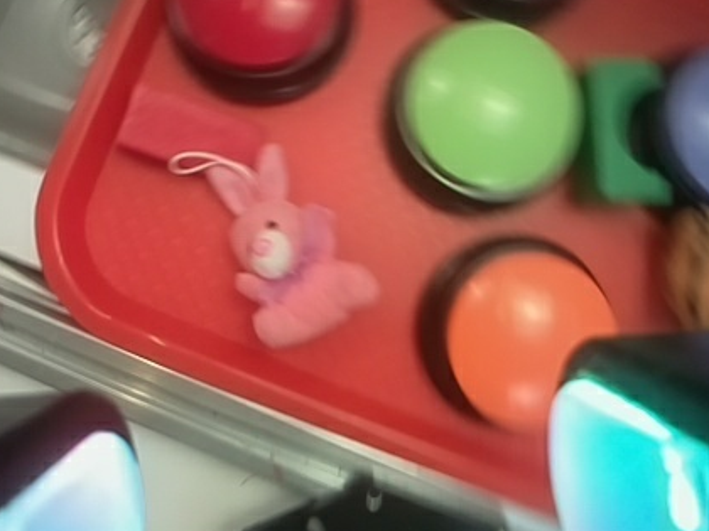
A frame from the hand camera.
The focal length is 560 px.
Q: How far is the spot at (267,112) from me, looking through this camera?
A: The range from the camera to the spot at (267,112) is 0.251 m.
Q: More than 0.1 m between the camera and the spot at (142,343)?
A: yep
Q: How far into the scene is the spot at (299,481), counting from the camera?
A: The spot at (299,481) lies at roughly 0.252 m from the camera.
Q: Along the viewing direction, how far away is the spot at (402,219)?
A: In this image, the depth of the spot at (402,219) is roughly 0.254 m.
